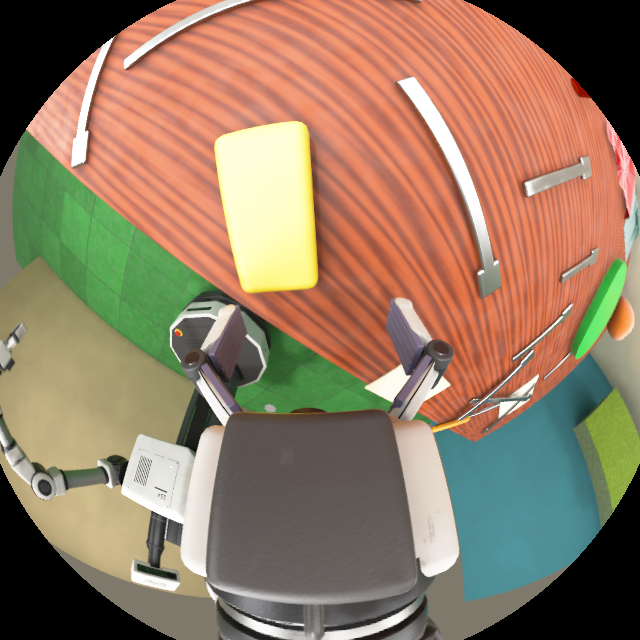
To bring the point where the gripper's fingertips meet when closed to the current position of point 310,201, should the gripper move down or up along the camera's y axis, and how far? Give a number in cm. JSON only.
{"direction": "up", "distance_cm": 7.0}

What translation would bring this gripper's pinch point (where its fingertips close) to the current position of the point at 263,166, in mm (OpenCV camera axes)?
(-30, -87, -38)

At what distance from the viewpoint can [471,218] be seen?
133mm

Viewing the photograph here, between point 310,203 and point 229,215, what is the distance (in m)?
0.05

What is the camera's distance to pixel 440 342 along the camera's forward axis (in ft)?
0.30

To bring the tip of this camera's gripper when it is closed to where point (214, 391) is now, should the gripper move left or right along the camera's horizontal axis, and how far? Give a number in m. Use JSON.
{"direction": "left", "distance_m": 0.041}

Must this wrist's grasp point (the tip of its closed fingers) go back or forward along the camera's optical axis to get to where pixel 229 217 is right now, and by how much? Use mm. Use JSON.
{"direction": "back", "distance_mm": 19}

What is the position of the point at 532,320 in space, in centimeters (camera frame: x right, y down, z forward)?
(34.2, 0.1, 21.7)

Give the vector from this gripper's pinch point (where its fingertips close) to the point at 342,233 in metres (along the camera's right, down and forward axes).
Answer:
(0.021, -0.065, 0.019)

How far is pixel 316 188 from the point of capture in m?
0.13

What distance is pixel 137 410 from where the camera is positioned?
3.463 feet

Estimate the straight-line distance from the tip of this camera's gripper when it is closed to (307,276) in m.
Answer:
0.03

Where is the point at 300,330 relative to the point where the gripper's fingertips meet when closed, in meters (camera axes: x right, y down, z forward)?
(-0.017, 0.014, 0.079)

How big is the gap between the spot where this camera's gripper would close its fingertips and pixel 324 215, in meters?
0.08

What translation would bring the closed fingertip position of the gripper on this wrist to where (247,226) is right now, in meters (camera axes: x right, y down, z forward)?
(-0.043, -0.057, -0.015)

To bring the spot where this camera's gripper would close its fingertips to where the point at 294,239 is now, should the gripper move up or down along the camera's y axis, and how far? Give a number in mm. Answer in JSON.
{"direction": "up", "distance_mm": 49}

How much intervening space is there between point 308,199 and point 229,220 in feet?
0.17

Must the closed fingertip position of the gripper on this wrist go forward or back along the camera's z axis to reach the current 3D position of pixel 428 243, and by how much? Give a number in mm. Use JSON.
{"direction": "forward", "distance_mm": 22}

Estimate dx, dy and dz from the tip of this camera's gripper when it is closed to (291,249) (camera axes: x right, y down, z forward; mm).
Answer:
(-16, -43, -4)

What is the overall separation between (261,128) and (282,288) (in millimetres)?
112
